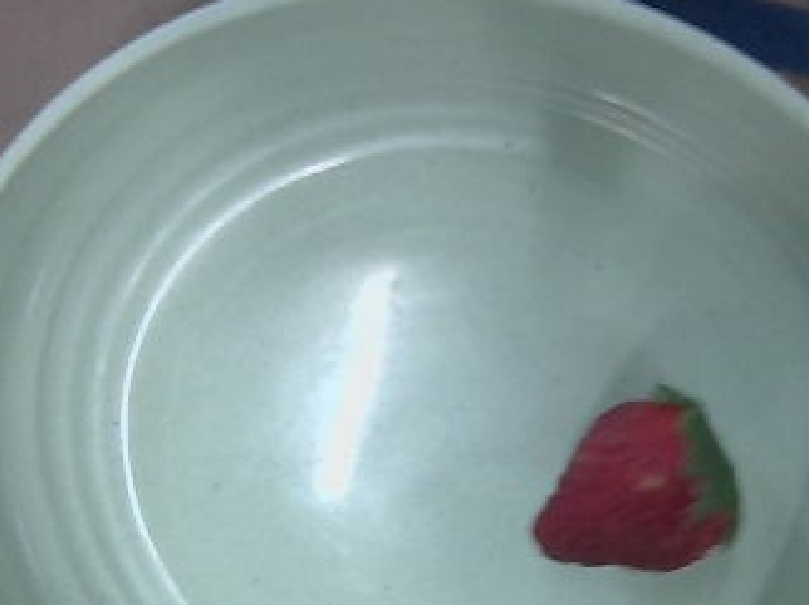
Q: Let me know the depth of the strawberry.
A) 0.224 metres B) 0.121 metres C) 0.415 metres D) 0.065 metres
A: A)
Q: For my lab report, what is the width of the strawberry?
A) 0.022 metres B) 0.012 metres C) 0.040 metres
A: C)
